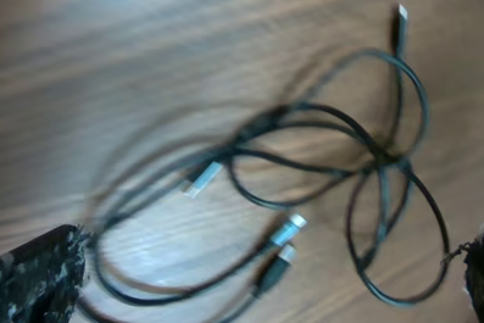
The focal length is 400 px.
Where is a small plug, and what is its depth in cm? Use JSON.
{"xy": [274, 269], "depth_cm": 31.5}
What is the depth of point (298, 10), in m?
0.26
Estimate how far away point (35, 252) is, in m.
0.08
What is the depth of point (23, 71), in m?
0.20
